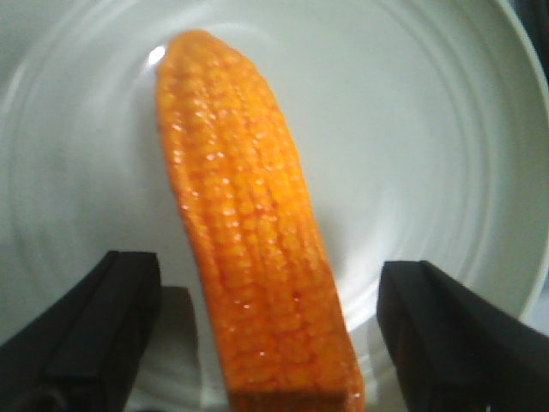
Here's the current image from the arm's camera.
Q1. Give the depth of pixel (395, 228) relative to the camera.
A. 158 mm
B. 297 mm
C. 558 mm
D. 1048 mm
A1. A.

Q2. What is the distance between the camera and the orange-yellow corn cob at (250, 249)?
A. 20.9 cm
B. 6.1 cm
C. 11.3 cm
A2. C.

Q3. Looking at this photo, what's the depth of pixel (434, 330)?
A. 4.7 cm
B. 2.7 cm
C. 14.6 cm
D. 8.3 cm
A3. D.

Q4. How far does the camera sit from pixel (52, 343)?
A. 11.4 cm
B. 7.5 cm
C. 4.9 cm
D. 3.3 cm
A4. B.

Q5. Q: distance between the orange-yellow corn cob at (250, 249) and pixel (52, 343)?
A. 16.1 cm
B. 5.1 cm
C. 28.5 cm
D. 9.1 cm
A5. B.

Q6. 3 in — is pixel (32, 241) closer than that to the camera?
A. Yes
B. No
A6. B.

